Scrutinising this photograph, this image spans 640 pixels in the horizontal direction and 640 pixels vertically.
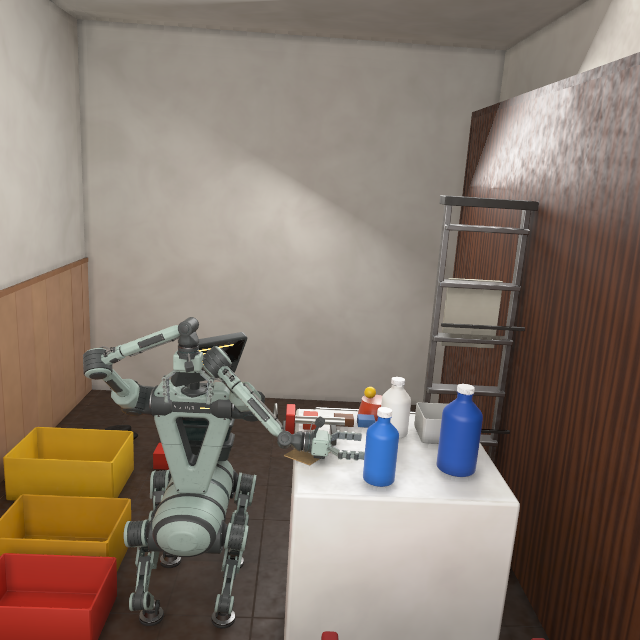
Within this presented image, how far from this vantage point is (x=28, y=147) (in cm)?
334.6

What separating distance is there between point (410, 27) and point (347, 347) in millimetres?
2229

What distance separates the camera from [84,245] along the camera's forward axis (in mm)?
4297

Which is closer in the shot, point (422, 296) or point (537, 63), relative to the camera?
point (537, 63)

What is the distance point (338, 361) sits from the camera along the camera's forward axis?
4565mm

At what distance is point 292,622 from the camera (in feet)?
5.678

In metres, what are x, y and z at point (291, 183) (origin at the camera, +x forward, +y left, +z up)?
(4.233, 0.204, 0.977)

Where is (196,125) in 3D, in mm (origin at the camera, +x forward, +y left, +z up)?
(4121, 861, 1355)

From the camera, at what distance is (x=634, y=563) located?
1.769 m

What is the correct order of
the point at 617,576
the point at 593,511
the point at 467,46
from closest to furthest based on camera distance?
the point at 617,576
the point at 593,511
the point at 467,46

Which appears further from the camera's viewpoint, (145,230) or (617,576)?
(145,230)

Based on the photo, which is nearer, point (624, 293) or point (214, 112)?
point (624, 293)

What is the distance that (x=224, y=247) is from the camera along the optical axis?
4330 mm

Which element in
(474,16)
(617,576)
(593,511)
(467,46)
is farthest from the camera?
(467,46)

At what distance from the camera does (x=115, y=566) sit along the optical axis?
2360 millimetres

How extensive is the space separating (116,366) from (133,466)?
4.340 feet

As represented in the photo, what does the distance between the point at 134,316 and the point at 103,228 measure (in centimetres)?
67.8

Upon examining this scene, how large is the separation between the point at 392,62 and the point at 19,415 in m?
3.270

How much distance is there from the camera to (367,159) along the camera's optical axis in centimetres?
420.7

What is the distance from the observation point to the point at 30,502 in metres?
2.702

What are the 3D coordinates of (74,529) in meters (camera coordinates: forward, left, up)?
(2.741, 1.138, -0.971)

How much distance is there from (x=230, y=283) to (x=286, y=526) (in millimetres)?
2003

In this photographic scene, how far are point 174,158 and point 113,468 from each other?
7.287 feet
